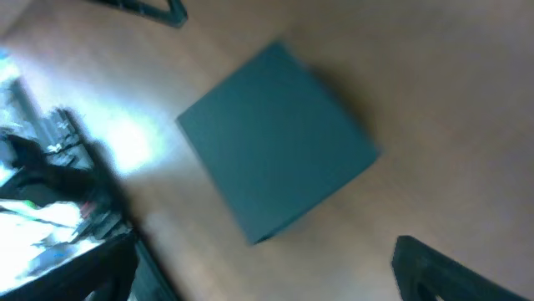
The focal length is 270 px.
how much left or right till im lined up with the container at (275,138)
0.5 in to the right

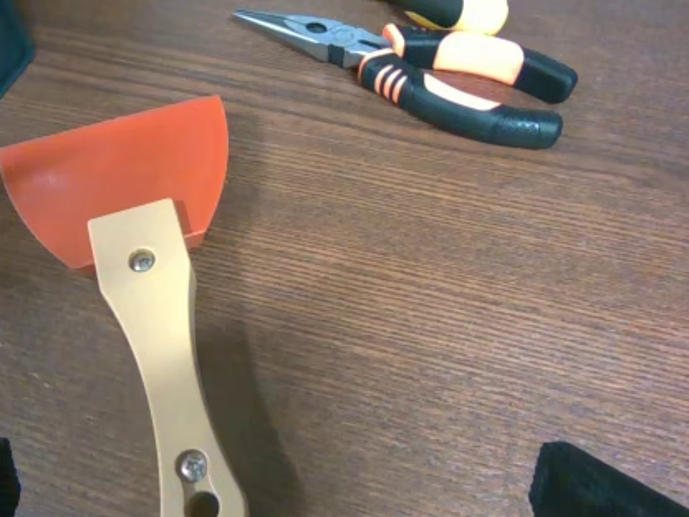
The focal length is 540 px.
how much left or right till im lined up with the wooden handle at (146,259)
1.9 in to the left

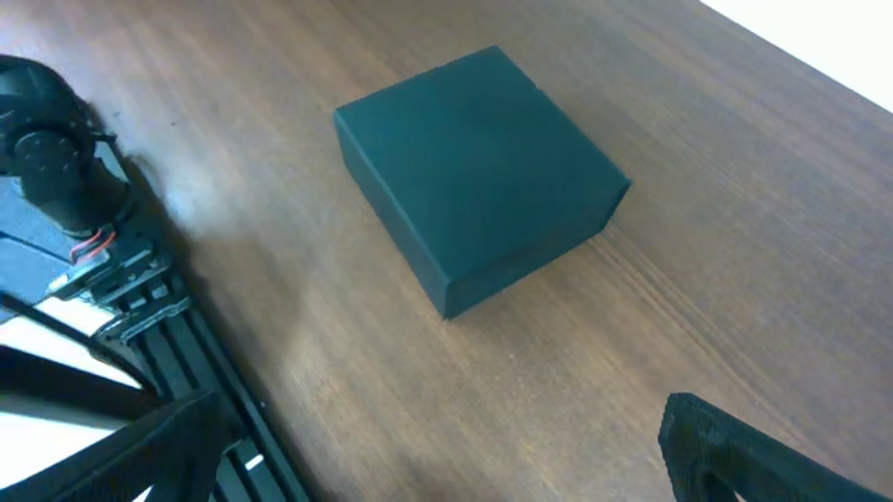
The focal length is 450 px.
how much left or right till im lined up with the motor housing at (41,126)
11.3 in to the left

